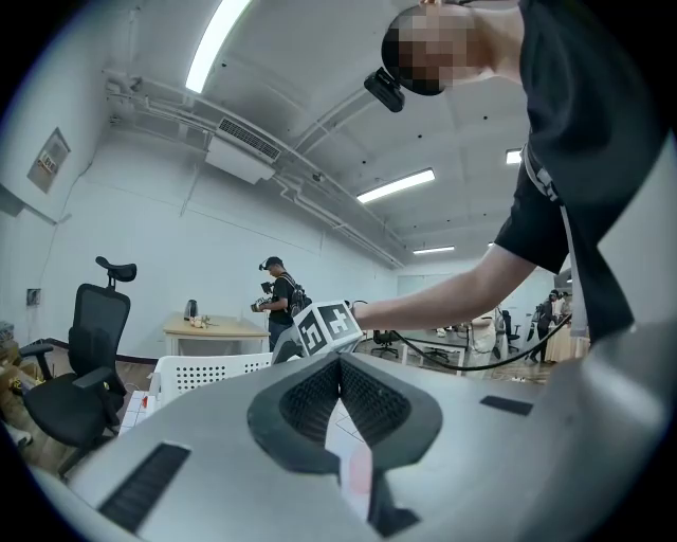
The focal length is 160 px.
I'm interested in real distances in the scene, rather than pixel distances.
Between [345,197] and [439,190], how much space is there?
6.805 ft

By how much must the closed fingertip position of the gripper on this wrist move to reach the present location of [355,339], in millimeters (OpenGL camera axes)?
(20, -41, -103)

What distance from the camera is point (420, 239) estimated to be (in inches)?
197.31

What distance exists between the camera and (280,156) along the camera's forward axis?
6.946ft

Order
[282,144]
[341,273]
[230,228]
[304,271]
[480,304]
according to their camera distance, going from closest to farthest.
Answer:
[480,304] < [282,144] < [230,228] < [304,271] < [341,273]

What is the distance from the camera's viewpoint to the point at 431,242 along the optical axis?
5.007 m

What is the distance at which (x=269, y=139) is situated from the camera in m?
1.733

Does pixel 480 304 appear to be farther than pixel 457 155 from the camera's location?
No

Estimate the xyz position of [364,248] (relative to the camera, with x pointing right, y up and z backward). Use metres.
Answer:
(0.866, 0.732, -4.810)

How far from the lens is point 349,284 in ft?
13.474

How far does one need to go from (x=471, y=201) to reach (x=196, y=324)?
206.08 inches

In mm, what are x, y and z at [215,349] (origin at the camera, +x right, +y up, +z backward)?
(-1769, -1142, -1880)

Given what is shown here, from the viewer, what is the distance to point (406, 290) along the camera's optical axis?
5395 millimetres

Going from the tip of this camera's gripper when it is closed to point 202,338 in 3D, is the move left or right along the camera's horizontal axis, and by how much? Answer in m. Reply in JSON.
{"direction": "left", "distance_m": 1.162}

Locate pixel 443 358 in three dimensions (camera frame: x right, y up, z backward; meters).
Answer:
(2.424, -1.945, -2.947)

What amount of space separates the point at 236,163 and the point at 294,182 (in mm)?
913

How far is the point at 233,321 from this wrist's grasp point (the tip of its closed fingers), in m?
2.238

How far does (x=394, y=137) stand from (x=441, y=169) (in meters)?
1.148

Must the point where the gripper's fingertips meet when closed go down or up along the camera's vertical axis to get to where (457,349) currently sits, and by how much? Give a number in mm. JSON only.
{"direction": "down", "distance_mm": 862}

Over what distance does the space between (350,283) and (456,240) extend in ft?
13.141

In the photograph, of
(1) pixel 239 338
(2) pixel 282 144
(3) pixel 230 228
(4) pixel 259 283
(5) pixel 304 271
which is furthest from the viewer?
(5) pixel 304 271

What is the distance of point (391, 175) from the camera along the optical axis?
2.743m

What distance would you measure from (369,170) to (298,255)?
2137 millimetres

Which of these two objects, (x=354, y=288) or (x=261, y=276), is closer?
(x=261, y=276)

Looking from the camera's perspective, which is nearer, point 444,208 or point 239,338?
point 239,338

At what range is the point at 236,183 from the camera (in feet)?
7.053

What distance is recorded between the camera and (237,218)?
2.194 m
